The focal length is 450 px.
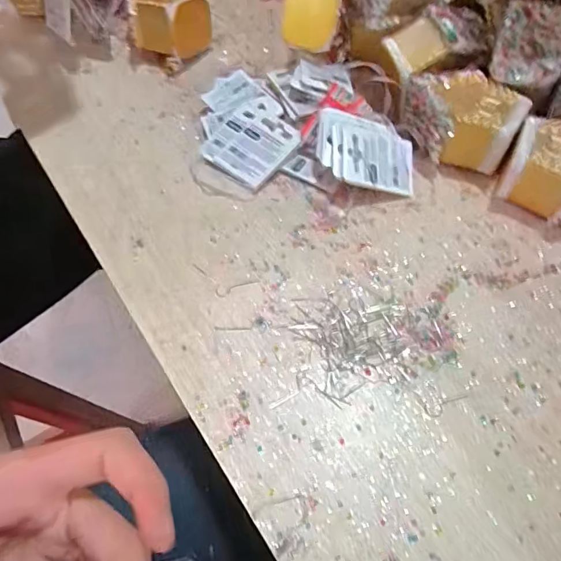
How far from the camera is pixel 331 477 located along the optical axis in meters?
0.24

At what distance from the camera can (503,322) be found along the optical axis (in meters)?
0.28

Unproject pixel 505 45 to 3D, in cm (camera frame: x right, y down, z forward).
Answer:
(16.2, -16.9, 32.4)

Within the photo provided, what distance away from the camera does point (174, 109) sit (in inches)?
15.36

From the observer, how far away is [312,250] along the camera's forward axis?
31.2 cm

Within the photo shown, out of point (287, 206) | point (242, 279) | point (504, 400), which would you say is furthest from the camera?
point (287, 206)

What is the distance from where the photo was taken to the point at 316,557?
0.715ft

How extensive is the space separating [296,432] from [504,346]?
136 millimetres

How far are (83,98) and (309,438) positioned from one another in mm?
354

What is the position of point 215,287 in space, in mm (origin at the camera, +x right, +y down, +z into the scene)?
(-43, 4, 298)

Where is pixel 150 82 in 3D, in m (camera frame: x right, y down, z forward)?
(-0.119, -0.181, 0.414)

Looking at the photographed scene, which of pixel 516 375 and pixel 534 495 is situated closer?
pixel 534 495

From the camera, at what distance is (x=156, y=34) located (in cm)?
41.6

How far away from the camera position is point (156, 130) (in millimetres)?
378

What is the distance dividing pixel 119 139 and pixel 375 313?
0.25 m

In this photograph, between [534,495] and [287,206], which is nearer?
[534,495]

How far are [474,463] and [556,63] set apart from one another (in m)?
0.28

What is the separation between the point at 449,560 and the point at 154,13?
452 mm

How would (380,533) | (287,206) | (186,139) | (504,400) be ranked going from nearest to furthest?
1. (380,533)
2. (504,400)
3. (287,206)
4. (186,139)

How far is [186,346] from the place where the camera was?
0.28 metres

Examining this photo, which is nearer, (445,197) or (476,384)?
(476,384)

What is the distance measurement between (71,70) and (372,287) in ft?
1.17

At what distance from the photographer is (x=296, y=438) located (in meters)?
0.25
